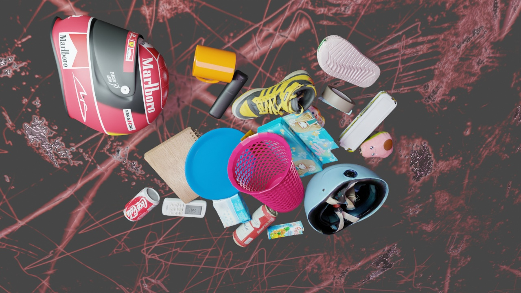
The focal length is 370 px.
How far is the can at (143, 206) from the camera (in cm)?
114.0
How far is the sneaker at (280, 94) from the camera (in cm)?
100.0
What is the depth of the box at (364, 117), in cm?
113.5
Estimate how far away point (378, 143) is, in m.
1.149
